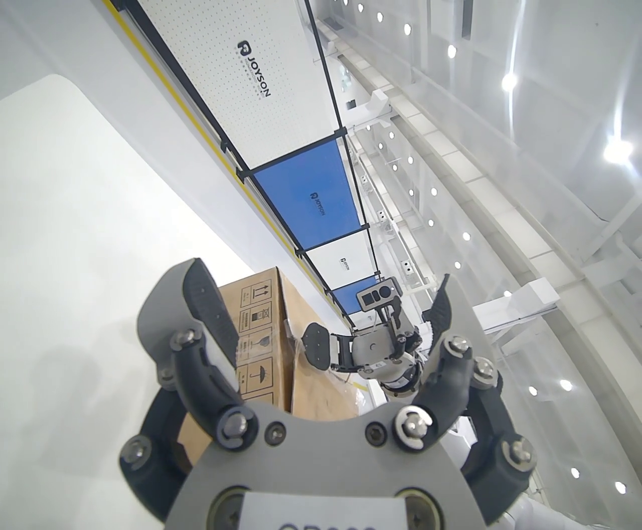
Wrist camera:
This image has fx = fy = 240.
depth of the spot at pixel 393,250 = 6.65 meters.
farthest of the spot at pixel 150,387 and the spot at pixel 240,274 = The spot at pixel 240,274.
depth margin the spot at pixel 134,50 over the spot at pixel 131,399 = 1.17 meters.
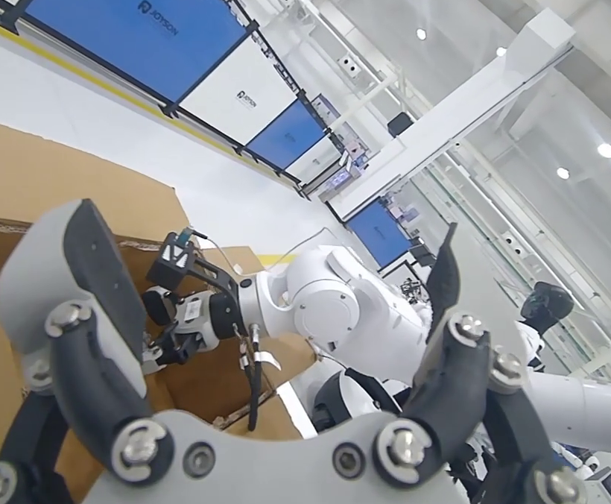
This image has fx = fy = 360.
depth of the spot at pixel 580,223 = 6.35 meters.
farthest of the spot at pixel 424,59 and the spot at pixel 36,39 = The spot at pixel 424,59.
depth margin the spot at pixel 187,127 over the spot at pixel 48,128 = 1.71 meters.
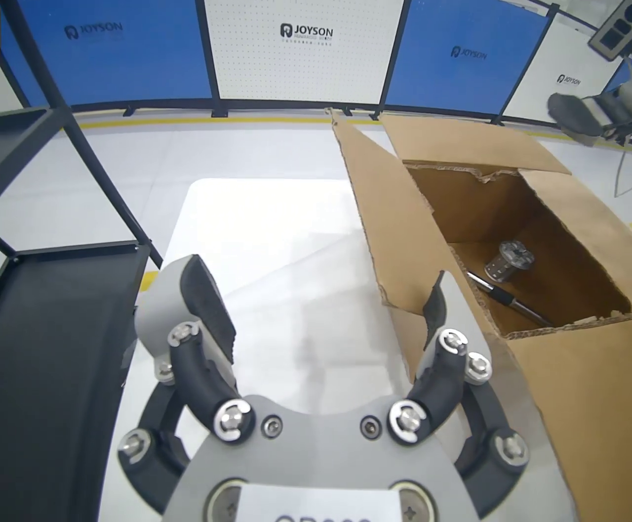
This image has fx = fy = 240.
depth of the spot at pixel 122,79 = 1.68 meters.
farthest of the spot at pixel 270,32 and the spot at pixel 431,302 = The spot at pixel 270,32.
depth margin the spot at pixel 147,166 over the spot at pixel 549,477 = 1.29 meters.
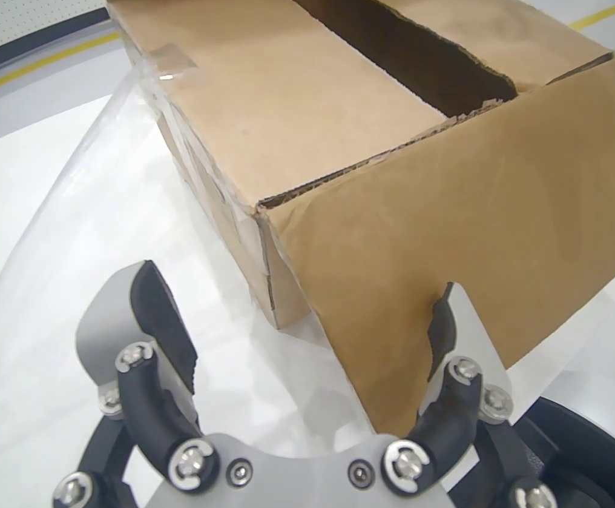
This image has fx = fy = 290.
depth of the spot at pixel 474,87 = 0.21 meters.
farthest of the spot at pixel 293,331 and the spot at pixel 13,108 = The spot at pixel 13,108.
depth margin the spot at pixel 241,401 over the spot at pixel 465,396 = 0.14 meters.
